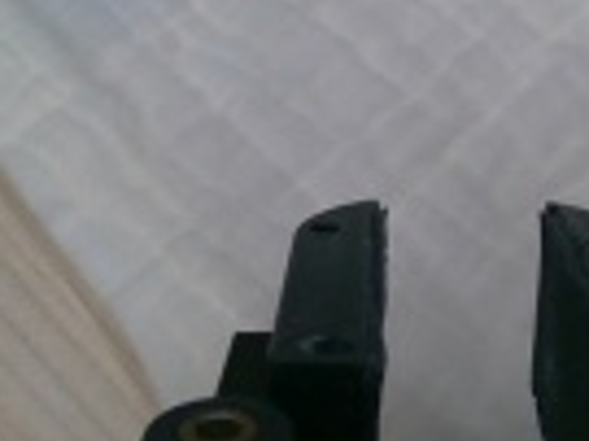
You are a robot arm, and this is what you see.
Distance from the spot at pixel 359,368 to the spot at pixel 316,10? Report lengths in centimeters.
Approximately 10.7 cm.

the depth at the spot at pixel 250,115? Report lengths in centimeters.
Approximately 15.8 cm.

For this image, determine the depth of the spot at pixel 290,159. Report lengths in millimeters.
Approximately 153 mm.

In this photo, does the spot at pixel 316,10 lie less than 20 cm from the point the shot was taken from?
Yes.

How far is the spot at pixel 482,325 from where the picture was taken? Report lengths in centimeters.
Approximately 13.7 cm.

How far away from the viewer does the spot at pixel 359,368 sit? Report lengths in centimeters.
Approximately 7.2 cm.

